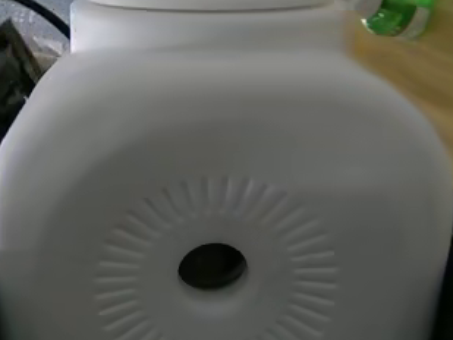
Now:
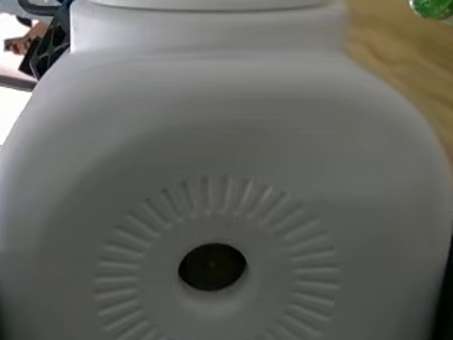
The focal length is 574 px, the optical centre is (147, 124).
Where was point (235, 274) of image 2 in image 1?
on the gripper
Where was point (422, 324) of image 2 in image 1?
on the gripper
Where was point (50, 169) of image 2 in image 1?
moved
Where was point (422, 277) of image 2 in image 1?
on the gripper
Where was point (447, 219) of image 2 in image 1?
on the gripper
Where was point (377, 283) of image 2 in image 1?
on the gripper
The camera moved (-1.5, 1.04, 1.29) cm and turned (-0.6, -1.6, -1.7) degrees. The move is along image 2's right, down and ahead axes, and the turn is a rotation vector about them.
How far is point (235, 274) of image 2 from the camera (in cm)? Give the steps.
Same point in image 1: it moves with the camera, so can't triangulate
Depth by eye ≈ 7.2 cm
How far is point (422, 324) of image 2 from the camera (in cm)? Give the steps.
Same point in image 1: it moves with the camera, so can't triangulate
Depth by eye ≈ 7.1 cm
